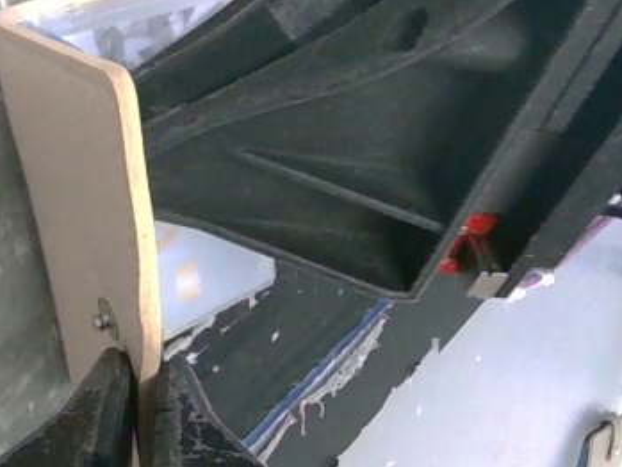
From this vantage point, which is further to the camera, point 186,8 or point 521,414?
point 521,414

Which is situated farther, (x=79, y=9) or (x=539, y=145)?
(x=79, y=9)

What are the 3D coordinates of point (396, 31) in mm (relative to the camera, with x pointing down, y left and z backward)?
(-36, -14, -142)

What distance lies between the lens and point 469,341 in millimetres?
440

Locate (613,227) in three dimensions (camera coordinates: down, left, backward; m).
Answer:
(-0.004, -0.230, -0.639)

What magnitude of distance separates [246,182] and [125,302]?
5.2 cm

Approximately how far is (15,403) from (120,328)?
80mm

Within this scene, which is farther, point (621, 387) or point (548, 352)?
point (621, 387)

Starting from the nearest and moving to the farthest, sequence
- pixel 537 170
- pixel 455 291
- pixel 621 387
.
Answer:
pixel 537 170 → pixel 455 291 → pixel 621 387

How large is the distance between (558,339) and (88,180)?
516mm

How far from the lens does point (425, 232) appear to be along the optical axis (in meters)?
0.174

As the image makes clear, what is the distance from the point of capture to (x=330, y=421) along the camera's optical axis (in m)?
0.324

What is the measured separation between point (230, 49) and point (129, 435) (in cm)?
9.7

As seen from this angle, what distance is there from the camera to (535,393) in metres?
0.577

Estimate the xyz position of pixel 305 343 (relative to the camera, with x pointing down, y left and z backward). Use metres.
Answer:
(0.043, 0.003, -0.303)

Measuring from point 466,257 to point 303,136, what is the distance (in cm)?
4.7

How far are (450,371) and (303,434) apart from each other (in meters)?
0.143

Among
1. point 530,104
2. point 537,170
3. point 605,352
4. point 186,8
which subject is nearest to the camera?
point 530,104

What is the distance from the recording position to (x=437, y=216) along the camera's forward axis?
6.57 inches

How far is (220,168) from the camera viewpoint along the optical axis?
0.167 metres

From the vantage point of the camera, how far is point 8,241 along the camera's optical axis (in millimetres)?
181

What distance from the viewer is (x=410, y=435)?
40.3cm

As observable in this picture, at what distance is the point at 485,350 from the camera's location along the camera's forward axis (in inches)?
18.33
